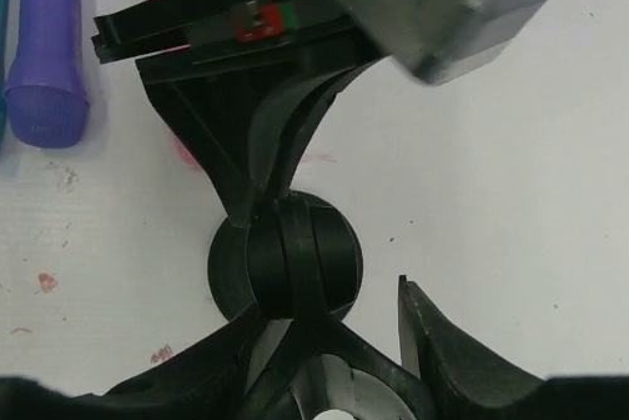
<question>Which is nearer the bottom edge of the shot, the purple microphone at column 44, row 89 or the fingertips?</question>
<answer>The fingertips.</answer>
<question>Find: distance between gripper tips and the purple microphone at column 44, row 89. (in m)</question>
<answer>Approximately 0.273 m.</answer>
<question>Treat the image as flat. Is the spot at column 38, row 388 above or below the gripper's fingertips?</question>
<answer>Below.</answer>
